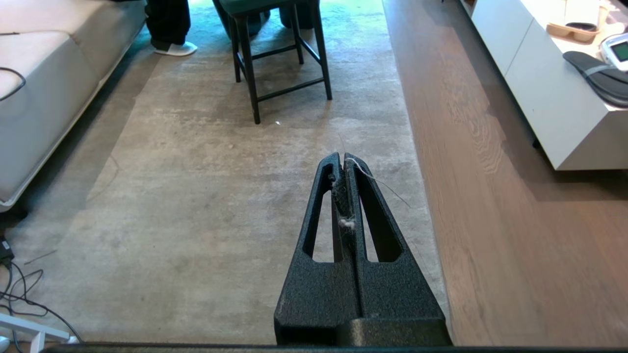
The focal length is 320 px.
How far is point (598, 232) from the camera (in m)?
1.165
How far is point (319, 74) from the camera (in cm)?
177.3
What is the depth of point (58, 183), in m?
1.399
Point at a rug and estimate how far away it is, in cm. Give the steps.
Pixel: (167, 195)
Edges: (30, 207), (412, 140)
Size in the image = sqrt((412 - 30)**2 + (207 - 140)**2) = 388 px
Actual size ~ 170.4 cm
Distance = focal length * actual size / size in the image = 320 * 170.4 / 388 = 140.5 cm
